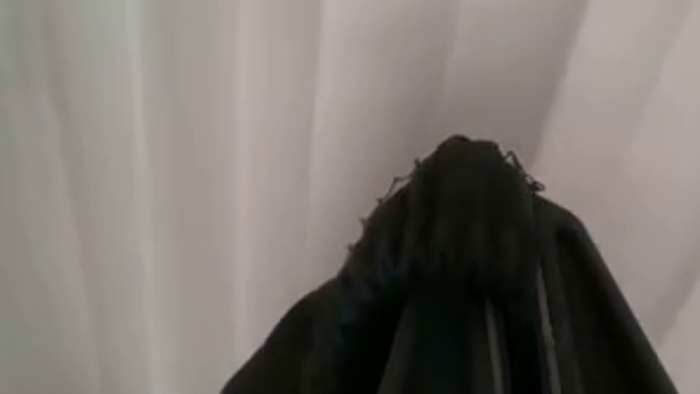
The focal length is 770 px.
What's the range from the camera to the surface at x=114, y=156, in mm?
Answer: 734 millimeters
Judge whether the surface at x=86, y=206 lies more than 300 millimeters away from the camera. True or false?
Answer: true
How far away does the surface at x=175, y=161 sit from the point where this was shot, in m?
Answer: 0.731 meters
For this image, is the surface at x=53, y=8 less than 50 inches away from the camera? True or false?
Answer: true
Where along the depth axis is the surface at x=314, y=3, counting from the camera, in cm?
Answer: 59.9 centimeters
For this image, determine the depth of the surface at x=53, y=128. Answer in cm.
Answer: 78.5 centimeters
